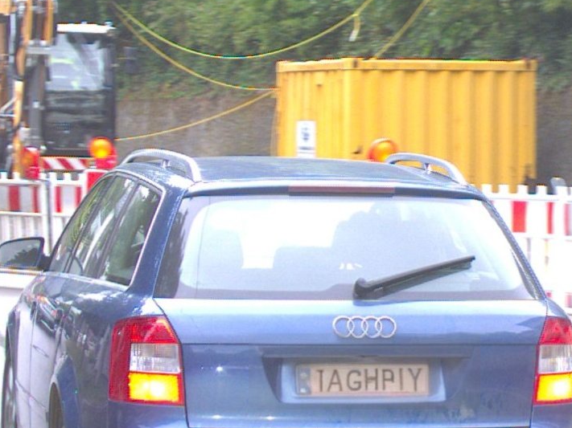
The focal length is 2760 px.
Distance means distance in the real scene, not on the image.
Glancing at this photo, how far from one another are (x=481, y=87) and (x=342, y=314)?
21939mm

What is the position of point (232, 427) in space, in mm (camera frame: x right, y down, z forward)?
(-155, 615, 7989)

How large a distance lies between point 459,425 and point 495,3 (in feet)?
79.7

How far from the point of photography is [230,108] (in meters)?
43.0

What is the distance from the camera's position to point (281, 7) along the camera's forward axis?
40.8 meters

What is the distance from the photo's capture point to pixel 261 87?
138 ft

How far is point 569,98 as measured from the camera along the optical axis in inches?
1246

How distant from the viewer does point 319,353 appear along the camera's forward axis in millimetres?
8020

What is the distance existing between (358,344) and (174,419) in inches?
22.8

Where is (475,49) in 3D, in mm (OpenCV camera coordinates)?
(2420, -2104, 35247)

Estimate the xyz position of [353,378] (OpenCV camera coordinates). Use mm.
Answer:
(197, 476, 8010)

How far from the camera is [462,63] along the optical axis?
29.8 metres

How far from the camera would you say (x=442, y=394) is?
320 inches

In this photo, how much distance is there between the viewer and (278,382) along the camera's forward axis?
8021mm

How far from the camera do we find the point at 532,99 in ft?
98.6
